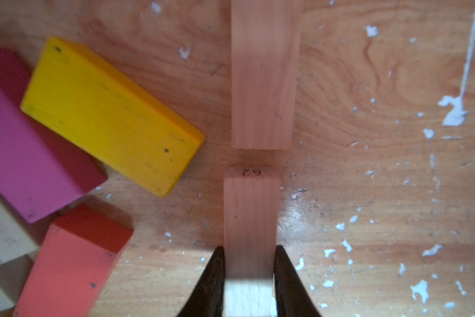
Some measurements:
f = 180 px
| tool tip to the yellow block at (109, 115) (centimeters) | 8.7 |
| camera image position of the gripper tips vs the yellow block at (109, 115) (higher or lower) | lower |
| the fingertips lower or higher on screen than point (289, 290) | higher |
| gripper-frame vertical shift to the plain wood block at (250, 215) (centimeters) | up by 2.9 |
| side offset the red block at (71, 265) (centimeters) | left by 8.2 |
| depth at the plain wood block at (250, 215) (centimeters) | 8.0 |
